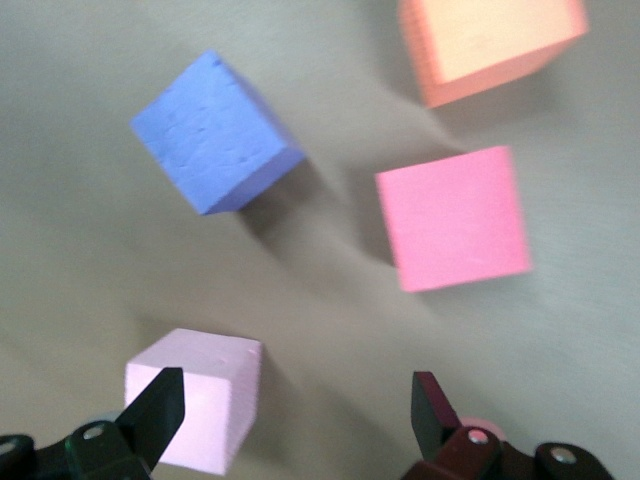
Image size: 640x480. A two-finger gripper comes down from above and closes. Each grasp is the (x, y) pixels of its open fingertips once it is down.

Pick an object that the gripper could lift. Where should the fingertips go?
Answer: [[172, 184], [285, 93]]

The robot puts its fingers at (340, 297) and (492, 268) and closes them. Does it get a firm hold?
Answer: No

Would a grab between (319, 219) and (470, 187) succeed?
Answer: No

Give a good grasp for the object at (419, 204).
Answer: [[369, 233], [520, 200]]

